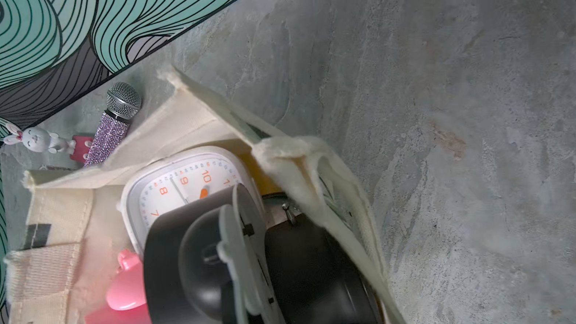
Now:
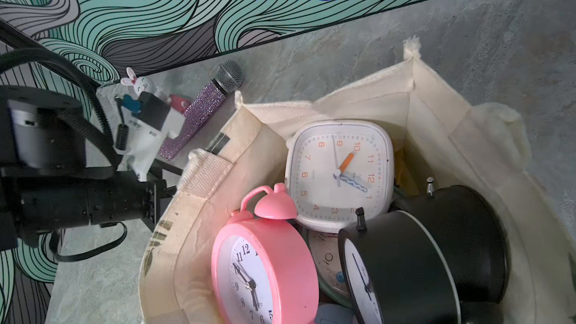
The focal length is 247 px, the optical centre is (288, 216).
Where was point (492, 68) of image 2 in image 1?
[388, 19]
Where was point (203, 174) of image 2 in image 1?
[39, 272]
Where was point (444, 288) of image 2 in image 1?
moved
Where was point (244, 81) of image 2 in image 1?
[143, 101]
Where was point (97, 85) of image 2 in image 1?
[0, 143]
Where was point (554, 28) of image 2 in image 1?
out of view
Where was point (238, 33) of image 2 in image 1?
[123, 46]
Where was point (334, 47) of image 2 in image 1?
[225, 38]
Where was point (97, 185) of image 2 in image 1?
moved
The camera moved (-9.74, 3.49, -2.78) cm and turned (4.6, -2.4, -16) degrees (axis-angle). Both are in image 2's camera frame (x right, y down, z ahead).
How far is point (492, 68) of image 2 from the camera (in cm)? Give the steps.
In image 1: (388, 19)
Lens distortion: small, but non-square pixels can throw off triangulation
Depth ≈ 36.2 cm
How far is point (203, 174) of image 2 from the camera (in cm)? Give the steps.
In image 1: (39, 272)
Lens distortion: small
Without the rotation = (39, 272) rotated by (-4.6, 2.4, 16) degrees = (48, 222)
Disparity in x = 48 − 203 = -155 px
Pixels from centre = 48 − 288 = -240 px
Depth = (focal length × move right − pixels from centre × move ahead) / disparity = (247 × (-9.74) − (-240) × (-2.78)) / (-155) = (-2405.78 − 667.2) / (-155) = -3072.98 / (-155) = 19.8 cm
